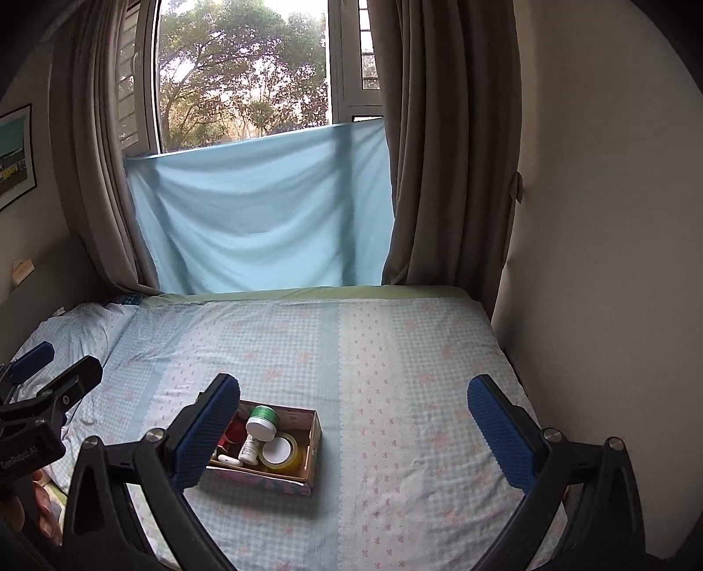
the spot at (230, 123) z-depth - 35.4 inches
the spot at (431, 419) z-depth - 24.2 inches
the spot at (422, 519) z-depth - 16.1 inches
